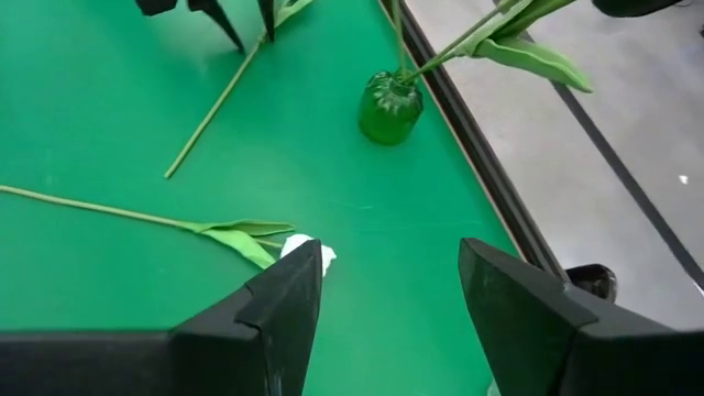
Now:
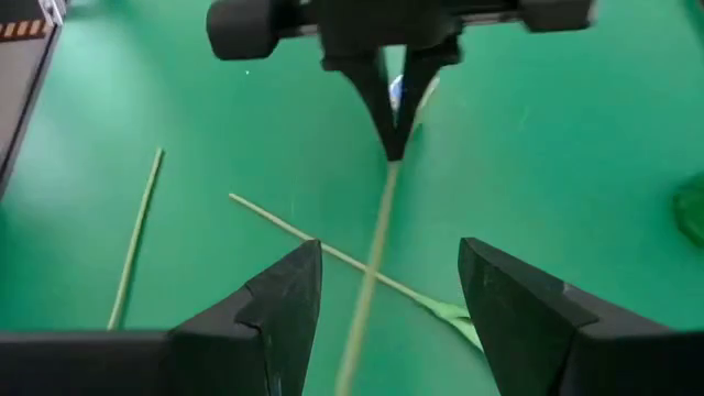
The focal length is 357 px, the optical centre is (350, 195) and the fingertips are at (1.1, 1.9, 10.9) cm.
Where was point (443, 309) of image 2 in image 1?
[198, 226]
